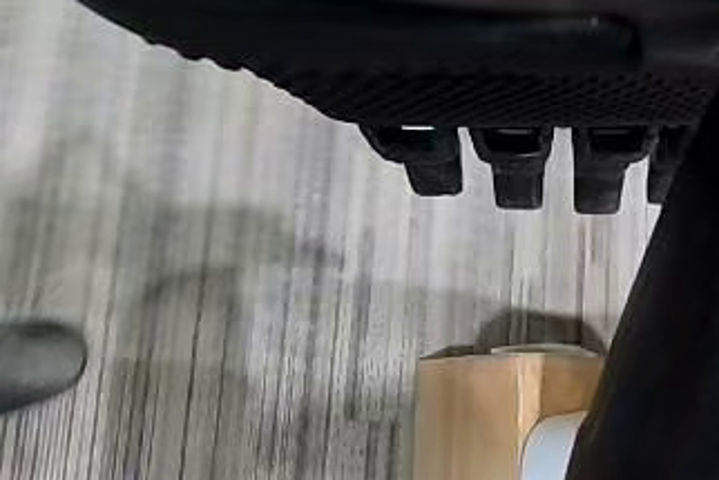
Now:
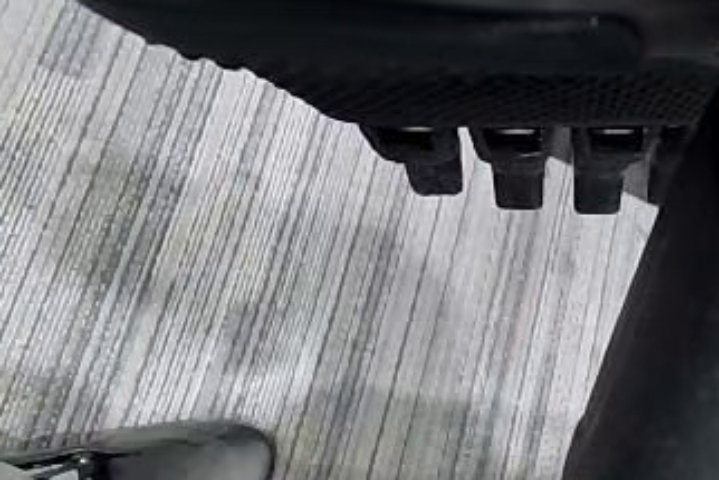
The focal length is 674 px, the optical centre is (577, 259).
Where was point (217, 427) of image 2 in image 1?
[22, 328]
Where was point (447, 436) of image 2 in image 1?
[276, 313]
